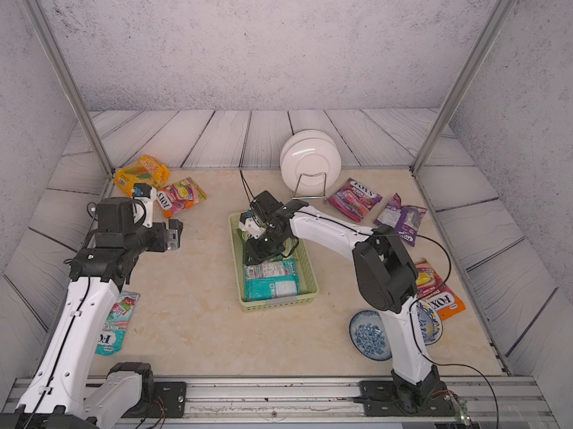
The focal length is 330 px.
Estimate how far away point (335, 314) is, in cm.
87.9
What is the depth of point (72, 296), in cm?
47.9
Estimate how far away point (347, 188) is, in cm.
114.0
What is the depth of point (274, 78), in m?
0.992
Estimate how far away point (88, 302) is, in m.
0.473
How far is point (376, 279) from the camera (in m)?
0.539
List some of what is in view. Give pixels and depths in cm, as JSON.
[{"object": "pink yellow Fox's candy bag", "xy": [172, 199], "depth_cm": 112.1}, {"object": "yellow orange candy bag", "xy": [148, 171], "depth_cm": 117.4}, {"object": "white plate", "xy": [310, 159], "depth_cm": 104.0}, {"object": "teal red Fox's fruits bag", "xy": [113, 334], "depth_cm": 82.6}, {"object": "pink Fox's berries candy bag", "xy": [353, 200], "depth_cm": 111.0}]
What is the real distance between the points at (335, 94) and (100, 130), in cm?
80.6
